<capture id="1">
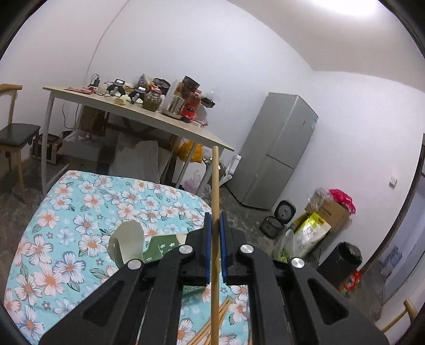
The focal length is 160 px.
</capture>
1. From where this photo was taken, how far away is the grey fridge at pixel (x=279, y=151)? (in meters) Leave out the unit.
1.90
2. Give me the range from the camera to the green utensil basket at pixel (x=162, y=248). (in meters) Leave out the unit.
0.23
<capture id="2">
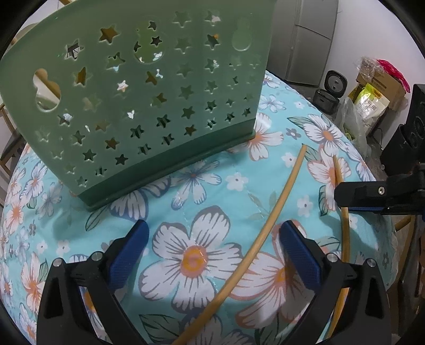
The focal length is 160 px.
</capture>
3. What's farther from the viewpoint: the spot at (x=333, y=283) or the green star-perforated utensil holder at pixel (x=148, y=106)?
green star-perforated utensil holder at pixel (x=148, y=106)
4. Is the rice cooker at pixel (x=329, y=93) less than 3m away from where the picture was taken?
Yes
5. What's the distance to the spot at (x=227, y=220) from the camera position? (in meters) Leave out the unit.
0.11
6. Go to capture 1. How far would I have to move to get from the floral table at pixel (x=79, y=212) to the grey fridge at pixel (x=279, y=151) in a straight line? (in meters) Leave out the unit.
2.01
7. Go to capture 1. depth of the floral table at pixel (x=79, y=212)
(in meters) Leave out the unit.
0.31
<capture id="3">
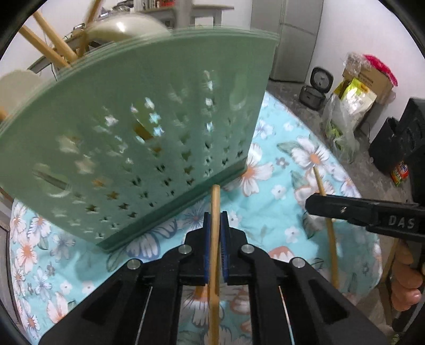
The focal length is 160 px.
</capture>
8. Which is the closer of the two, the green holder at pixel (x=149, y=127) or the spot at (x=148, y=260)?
green holder at pixel (x=149, y=127)
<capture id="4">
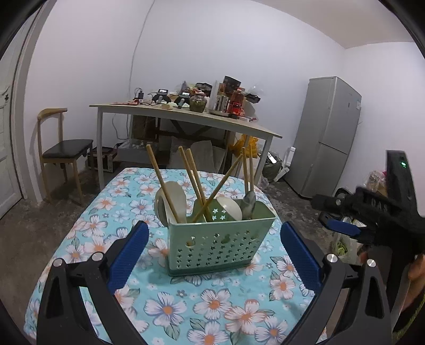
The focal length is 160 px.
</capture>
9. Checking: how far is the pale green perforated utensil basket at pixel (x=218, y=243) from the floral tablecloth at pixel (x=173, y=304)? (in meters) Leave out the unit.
0.14
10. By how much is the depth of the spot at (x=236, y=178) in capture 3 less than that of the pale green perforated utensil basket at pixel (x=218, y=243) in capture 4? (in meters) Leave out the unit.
0.07
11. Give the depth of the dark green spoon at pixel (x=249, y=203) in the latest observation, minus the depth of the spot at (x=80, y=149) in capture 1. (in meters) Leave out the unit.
-0.51
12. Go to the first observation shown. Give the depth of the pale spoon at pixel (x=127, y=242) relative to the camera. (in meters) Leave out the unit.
0.18
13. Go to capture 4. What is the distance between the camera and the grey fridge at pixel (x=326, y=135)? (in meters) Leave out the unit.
1.51
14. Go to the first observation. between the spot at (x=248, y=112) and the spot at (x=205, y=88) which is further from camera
spot at (x=248, y=112)
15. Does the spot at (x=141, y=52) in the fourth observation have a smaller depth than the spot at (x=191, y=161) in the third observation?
No
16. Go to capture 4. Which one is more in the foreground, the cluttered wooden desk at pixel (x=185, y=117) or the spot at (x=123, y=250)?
spot at (x=123, y=250)
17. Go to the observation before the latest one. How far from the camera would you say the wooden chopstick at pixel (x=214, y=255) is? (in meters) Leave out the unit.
0.10
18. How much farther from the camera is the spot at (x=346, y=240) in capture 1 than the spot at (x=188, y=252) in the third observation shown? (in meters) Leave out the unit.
1.22
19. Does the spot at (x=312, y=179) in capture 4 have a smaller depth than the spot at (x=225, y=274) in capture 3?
No
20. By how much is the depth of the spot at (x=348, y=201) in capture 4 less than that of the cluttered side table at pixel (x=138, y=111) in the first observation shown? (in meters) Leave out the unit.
0.62
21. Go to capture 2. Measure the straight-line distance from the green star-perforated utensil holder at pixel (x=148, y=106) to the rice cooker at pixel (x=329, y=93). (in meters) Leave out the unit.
1.77
